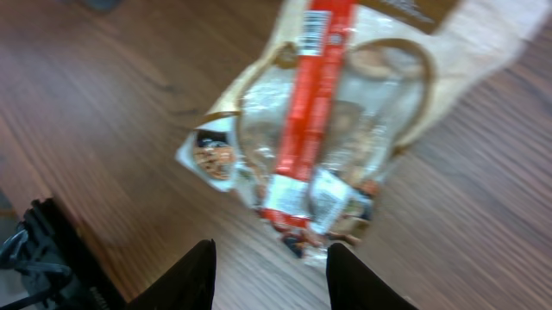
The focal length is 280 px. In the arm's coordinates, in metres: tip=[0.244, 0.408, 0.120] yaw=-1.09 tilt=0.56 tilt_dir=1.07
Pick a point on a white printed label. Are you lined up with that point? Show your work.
White printed label: at (330, 190)
Spot straight below the gripper: (322, 209)
Gap right in the image ~ 0.006 m
Gap up in the image ~ 0.013 m
Image right, in the arm's axes = (cos(yaw), sin(yaw)) = (cos(-1.09), sin(-1.09)) = (0.462, -0.887)
Image up, in the arm's axes = (-sin(yaw), cos(yaw)) = (0.887, 0.462)
Move = gap right * image right + gap up * image up = 0.006 * (0.462, -0.887) + 0.013 * (0.887, 0.462) = (0.014, 0.001) m
Goal = tip + move = (0.244, 0.408) + (0.014, 0.001) = (0.258, 0.409) m
Distance to move = sqrt(0.014**2 + 0.001**2) = 0.014 m
Lined up (within 0.02 m)? 0.014 < 0.02, so yes
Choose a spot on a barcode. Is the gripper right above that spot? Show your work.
Barcode: at (316, 17)
Spot straight below the gripper: (322, 209)
Gap right in the image ~ -0.004 m
Gap up in the image ~ 0.131 m
Image right, in the arm's axes = (cos(yaw), sin(yaw)) = (cos(-1.09), sin(-1.09)) = (0.462, -0.887)
Image up, in the arm's axes = (-sin(yaw), cos(yaw)) = (0.887, 0.462)
Move = gap right * image right + gap up * image up = -0.004 * (0.462, -0.887) + 0.131 * (0.887, 0.462) = (0.114, 0.064) m
Goal = tip + move = (0.244, 0.408) + (0.114, 0.064) = (0.358, 0.472) m
Distance to move = sqrt(0.114**2 + 0.064**2) = 0.131 m
Lined up (within 0.02 m)? 0.131 >= 0.02, so no
